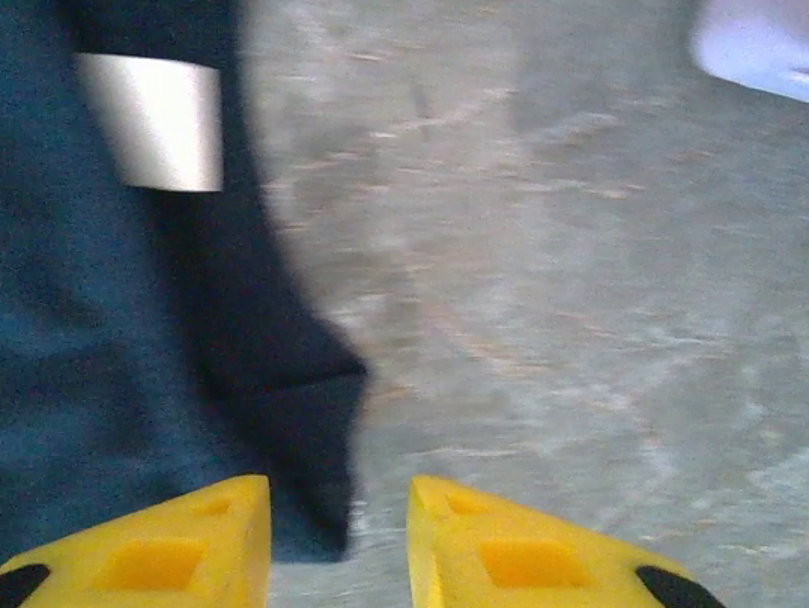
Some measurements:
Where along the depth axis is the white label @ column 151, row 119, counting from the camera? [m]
~0.124 metres
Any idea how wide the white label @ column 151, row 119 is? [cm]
~2.5 centimetres
